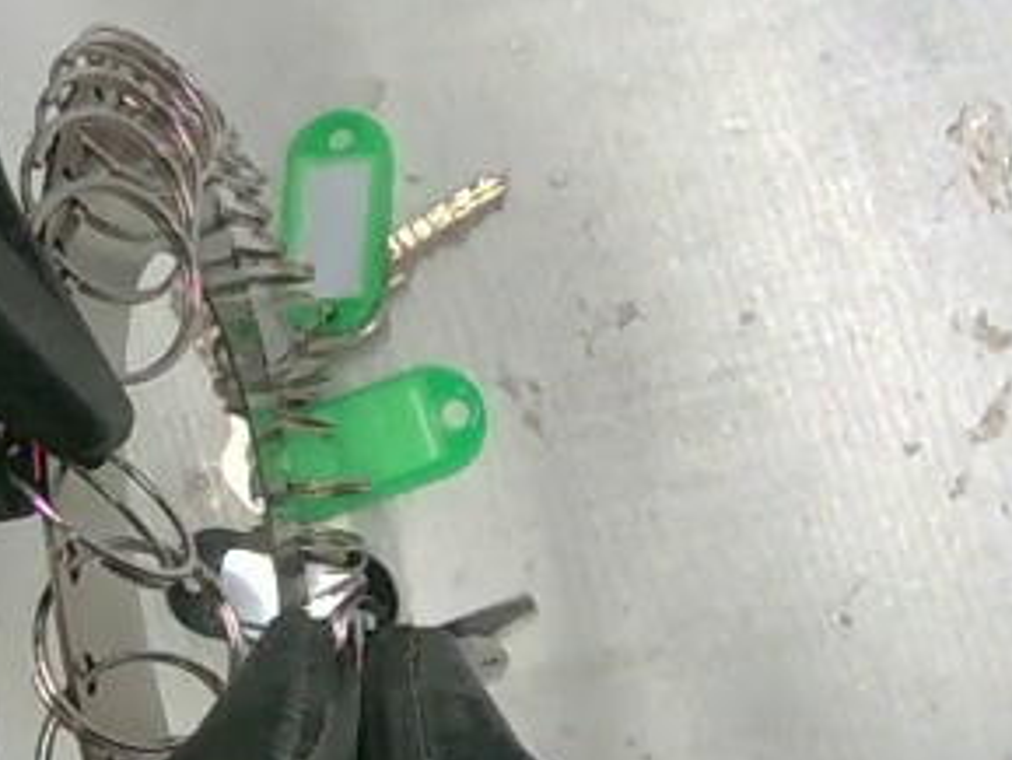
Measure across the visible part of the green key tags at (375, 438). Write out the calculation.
Actual size ≈ 2.3 cm
Endpoints: (359, 390), (395, 495)
Size in the image = √((395 - 359)² + (495 - 390)²) = 111 px
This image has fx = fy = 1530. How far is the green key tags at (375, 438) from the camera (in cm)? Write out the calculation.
Depth = focal length · actual size / size in the image = 1530 · 2.3 / 111 = 31.7 cm
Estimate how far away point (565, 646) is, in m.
0.296
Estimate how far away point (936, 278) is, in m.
0.289
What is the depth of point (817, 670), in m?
0.286
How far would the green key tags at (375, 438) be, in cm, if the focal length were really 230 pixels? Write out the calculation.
Depth = focal length · actual size / size in the image = 230 · 2.3 / 111 = 4.8 cm
